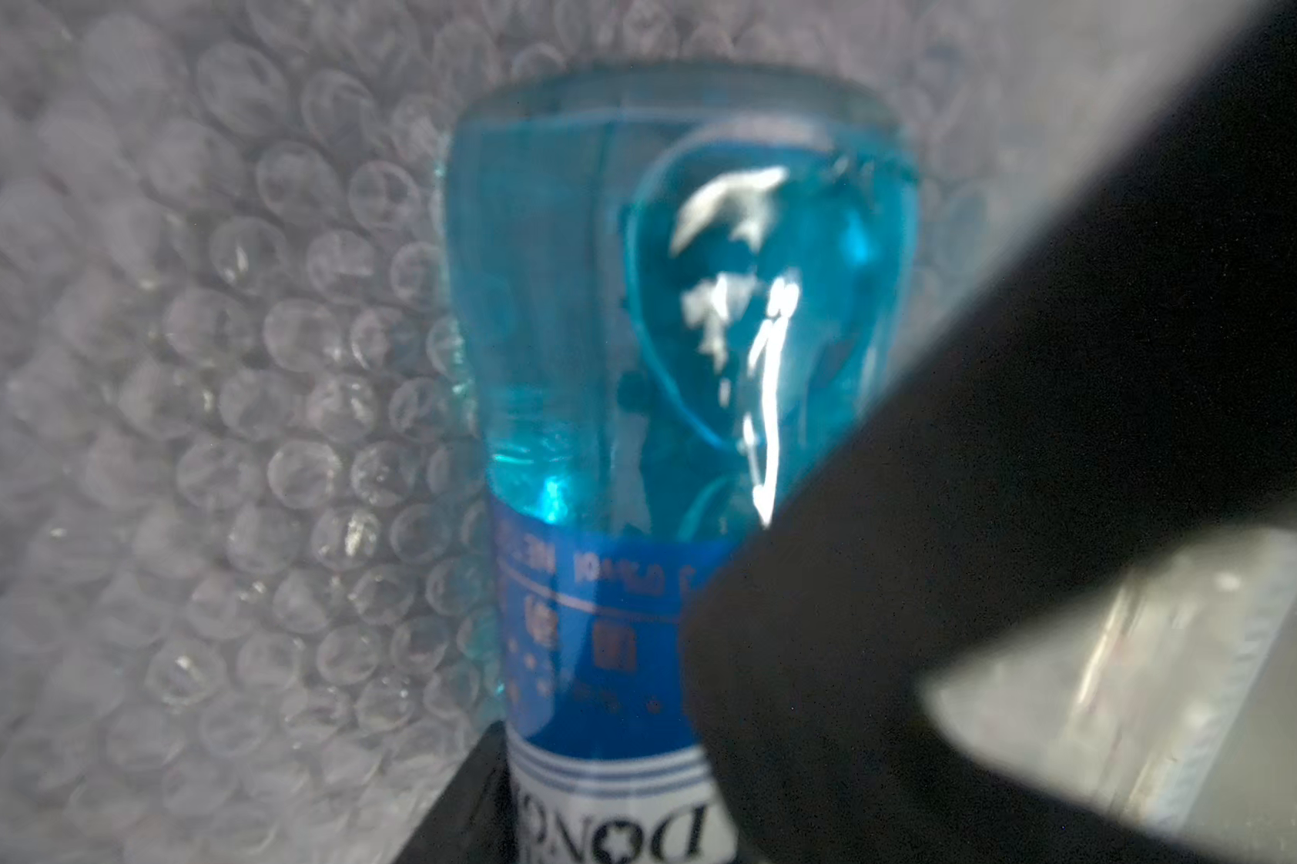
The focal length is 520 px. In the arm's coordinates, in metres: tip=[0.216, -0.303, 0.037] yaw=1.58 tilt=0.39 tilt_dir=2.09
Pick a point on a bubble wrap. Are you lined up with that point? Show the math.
Bubble wrap: pixel (209, 671)
Spot straight below the gripper: (625, 673)
Offset right in the picture ≈ -0.071 m
Offset up in the picture ≈ 0.020 m
Picture right, in the arm's axes = (cos(yaw), sin(yaw)) = (cos(1.58), sin(1.58)) = (-0.009, 1.000)
Picture up, in the arm's axes = (-sin(yaw), cos(yaw)) = (-1.000, -0.009)
Move = offset right × picture right + offset up × picture up = -0.071 × (-0.009, 1.000) + 0.020 × (-1.000, -0.009) = (-0.019, -0.071) m
Target = tip + move = (0.216, -0.303) + (-0.019, -0.071) = (0.197, -0.374) m
Length of the move = √((-0.019)² + (-0.071)²) = 0.073 m
Lined up (within 0.02 m)? 0.073 ≥ 0.02, so no
